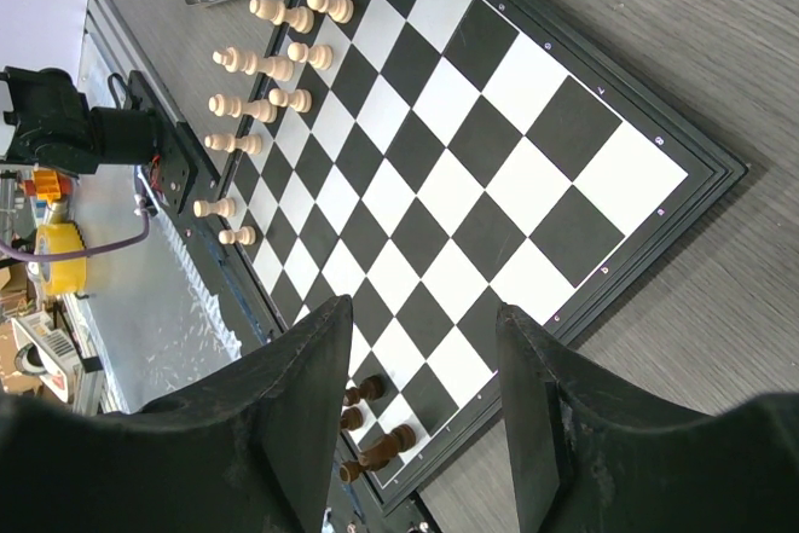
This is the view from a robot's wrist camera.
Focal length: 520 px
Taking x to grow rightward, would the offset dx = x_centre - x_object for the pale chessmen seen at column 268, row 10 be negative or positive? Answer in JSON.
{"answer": "positive"}
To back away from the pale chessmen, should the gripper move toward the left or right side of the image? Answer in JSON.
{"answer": "right"}
